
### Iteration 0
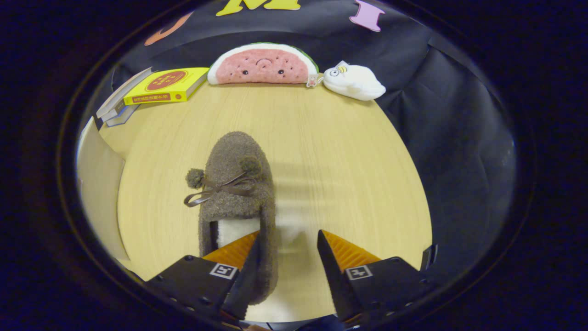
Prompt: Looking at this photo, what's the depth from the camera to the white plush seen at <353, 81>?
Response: 31.7 centimeters


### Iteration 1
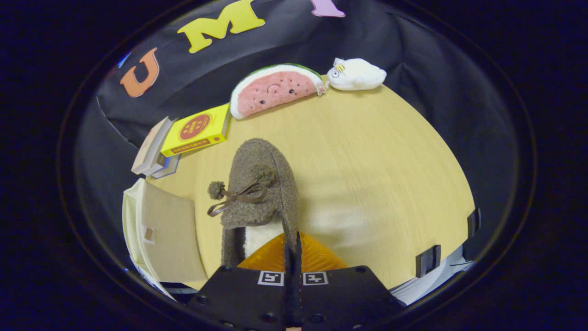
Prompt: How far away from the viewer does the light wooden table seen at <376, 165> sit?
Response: 26.7 centimeters

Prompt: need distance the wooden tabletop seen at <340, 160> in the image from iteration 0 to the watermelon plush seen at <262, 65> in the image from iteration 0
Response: 32.0 centimeters

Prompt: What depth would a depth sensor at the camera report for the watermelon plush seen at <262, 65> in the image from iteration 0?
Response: 26.9 centimeters

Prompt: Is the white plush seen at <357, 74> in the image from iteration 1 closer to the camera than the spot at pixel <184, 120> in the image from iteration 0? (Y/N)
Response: N

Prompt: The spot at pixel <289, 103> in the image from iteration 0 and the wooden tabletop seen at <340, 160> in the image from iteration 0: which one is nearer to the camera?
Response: the wooden tabletop seen at <340, 160> in the image from iteration 0

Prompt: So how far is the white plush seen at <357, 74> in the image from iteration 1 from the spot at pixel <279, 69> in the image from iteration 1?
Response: 22.9 centimeters

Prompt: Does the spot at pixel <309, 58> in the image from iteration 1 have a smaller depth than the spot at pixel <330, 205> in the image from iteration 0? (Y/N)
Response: N

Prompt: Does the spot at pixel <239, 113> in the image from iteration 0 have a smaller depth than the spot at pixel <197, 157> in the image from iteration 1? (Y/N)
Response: Y

